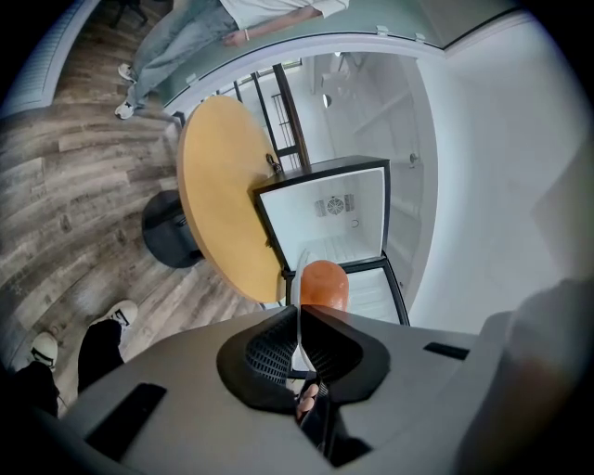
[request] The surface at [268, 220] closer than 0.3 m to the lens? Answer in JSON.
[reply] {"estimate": false}
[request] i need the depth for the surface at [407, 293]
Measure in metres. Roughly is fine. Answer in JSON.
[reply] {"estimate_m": 1.82}
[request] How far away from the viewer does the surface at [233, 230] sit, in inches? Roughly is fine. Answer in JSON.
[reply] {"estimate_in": 14}
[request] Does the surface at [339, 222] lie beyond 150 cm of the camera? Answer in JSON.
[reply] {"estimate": false}
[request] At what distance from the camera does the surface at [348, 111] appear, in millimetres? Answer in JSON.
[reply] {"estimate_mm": 2602}
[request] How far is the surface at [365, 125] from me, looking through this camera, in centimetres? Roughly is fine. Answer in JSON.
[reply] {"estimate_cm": 274}
